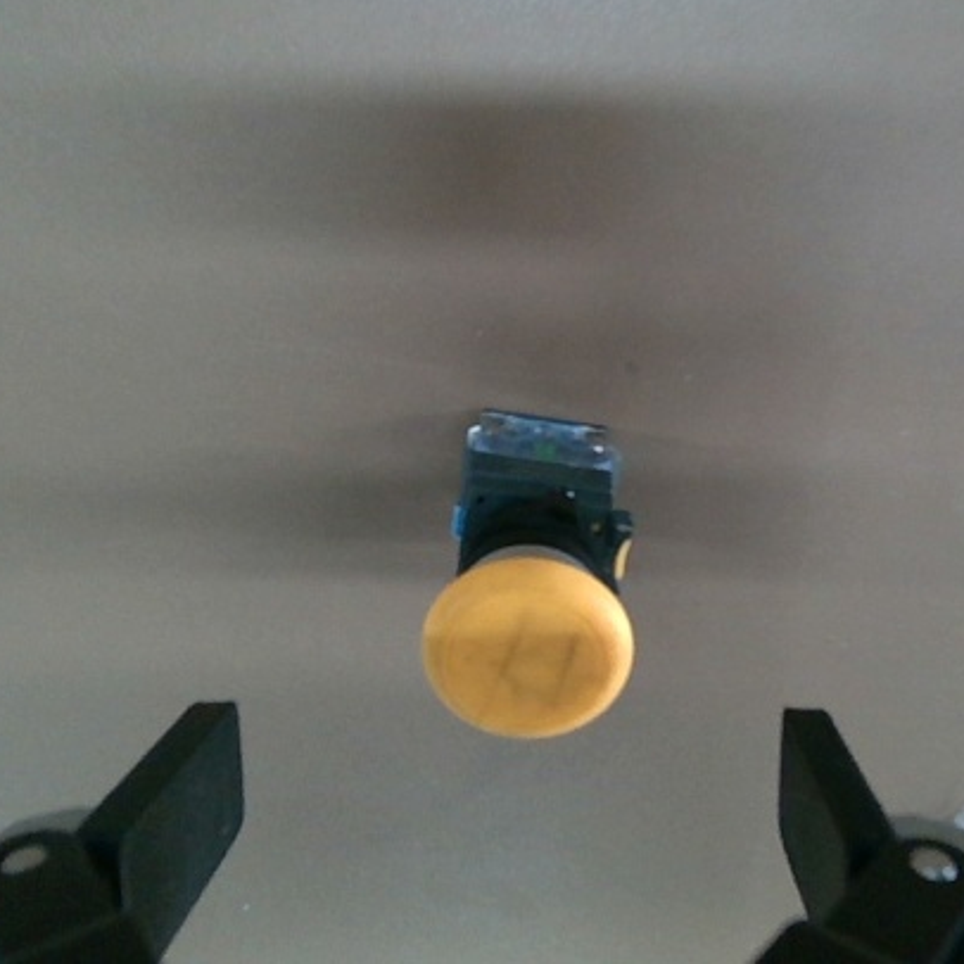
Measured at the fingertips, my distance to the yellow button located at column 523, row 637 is 0.7 in.
